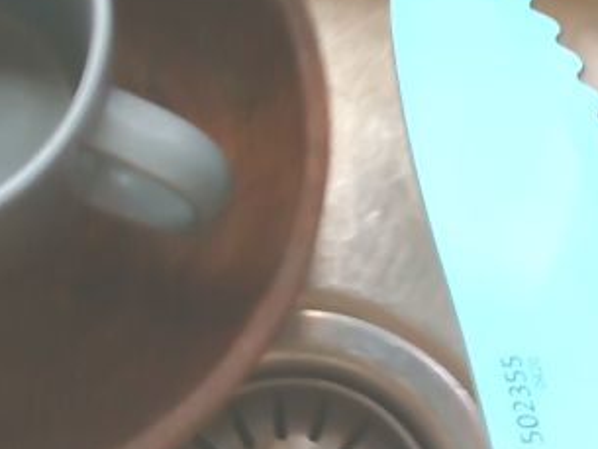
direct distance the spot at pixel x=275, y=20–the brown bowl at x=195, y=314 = 3 in
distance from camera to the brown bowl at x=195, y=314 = 11 in
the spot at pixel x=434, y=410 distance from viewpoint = 12 in
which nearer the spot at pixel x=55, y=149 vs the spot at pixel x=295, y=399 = the spot at pixel x=55, y=149
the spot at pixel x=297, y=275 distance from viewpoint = 10 in
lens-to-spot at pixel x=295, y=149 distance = 11 in
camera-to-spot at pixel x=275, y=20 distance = 11 in
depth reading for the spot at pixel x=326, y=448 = 12 in
